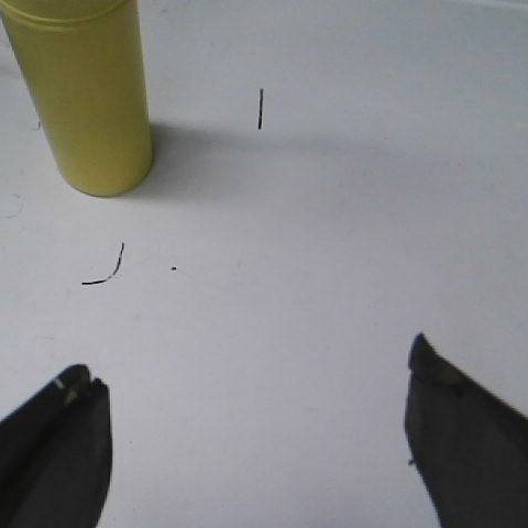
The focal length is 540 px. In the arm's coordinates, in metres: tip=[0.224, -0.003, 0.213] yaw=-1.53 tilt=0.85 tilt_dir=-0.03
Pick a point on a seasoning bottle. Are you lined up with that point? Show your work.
Seasoning bottle: at (90, 95)
Going straight down, the gripper lands at: (229, 483)
Gap right in the picture ≈ -0.074 m
Gap up in the picture ≈ 0.175 m
Picture right, in the arm's axes = (cos(yaw), sin(yaw)) = (cos(-1.53), sin(-1.53)) = (0.041, -0.999)
Picture up, in the arm's axes = (-sin(yaw), cos(yaw)) = (0.999, 0.041)
Move = gap right · picture right + gap up · picture up = -0.074 · (0.041, -0.999) + 0.175 · (0.999, 0.041) = (0.172, 0.081) m
Goal = tip + move = (0.224, -0.003) + (0.172, 0.081) = (0.396, 0.078) m
Distance to move = √(0.172² + 0.081²) = 0.190 m
Lined up (within 0.02 m)? 0.190 ≥ 0.02, so no
